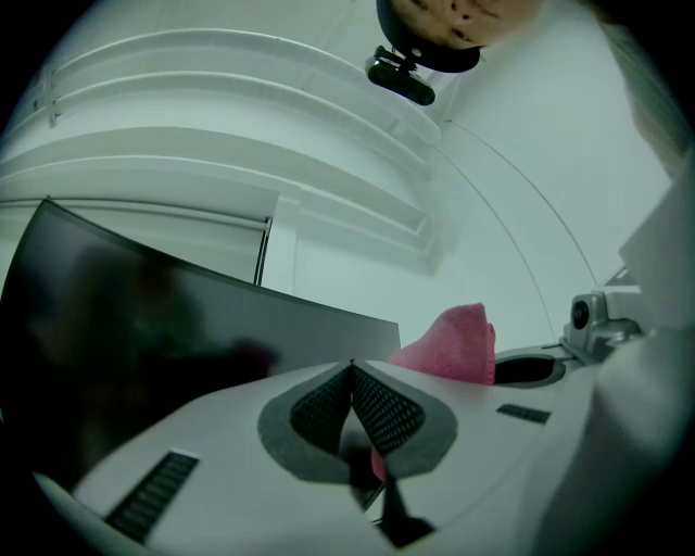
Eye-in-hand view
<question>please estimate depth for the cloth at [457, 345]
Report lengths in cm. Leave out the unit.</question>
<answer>7.7</answer>
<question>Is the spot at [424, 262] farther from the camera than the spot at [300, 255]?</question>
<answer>yep</answer>
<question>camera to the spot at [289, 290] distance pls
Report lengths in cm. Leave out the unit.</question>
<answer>47.7</answer>
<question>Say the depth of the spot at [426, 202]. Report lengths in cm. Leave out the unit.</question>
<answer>110.0</answer>
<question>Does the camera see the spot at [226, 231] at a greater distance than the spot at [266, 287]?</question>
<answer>yep</answer>
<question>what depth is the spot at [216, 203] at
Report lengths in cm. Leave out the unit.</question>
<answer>58.1</answer>
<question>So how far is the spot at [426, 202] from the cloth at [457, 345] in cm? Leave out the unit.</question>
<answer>130.2</answer>
